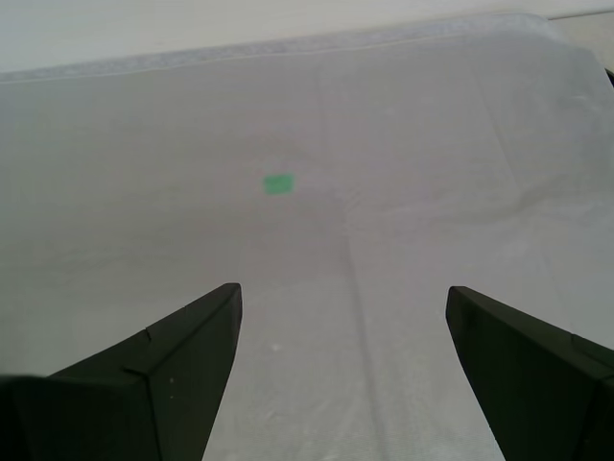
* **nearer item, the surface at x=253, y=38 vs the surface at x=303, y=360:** the surface at x=303, y=360
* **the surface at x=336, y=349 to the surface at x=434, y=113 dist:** 26 cm
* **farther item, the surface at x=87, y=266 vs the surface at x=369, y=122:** the surface at x=369, y=122
